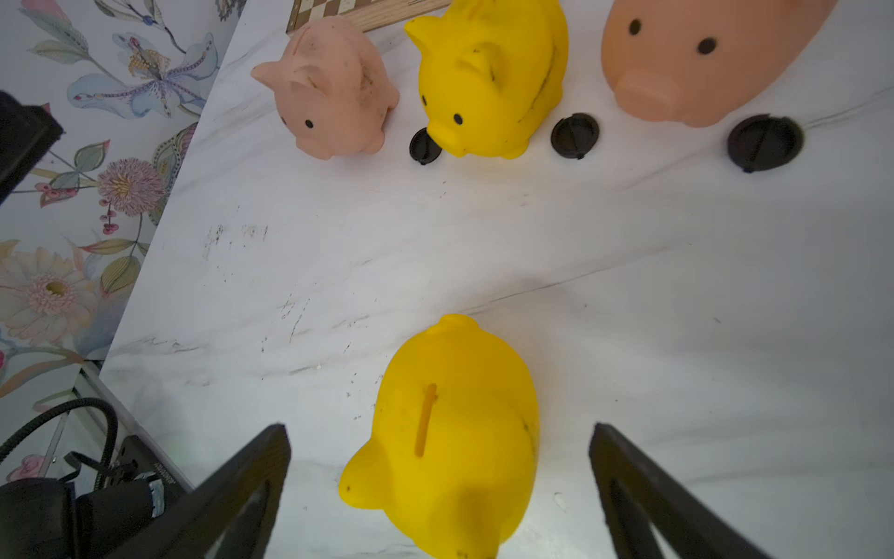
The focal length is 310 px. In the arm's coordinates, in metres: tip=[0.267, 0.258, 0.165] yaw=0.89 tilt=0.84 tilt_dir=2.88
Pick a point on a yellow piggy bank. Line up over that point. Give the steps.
Yellow piggy bank: at (495, 47)
Spot straight below the gripper: (494, 416)
Error right in the image: about 0.012 m
Error up in the image: about 0.193 m
Image right, in the arm's axes = (cos(yaw), sin(yaw)) = (cos(0.89), sin(0.89)) = (0.629, 0.777)
Image up, in the arm's axes = (-sin(yaw), cos(yaw)) = (-0.777, 0.629)
Move = error right * image right + error up * image up = 0.012 * (0.629, 0.777) + 0.193 * (-0.777, 0.629) = (-0.142, 0.131) m
Target = tip + move = (0.267, 0.258) + (-0.142, 0.131) = (0.125, 0.389) m
Length of the move = sqrt((-0.142)^2 + 0.131^2) = 0.193 m
Lined up before the move (within 0.02 m)? 0.193 >= 0.02, so no
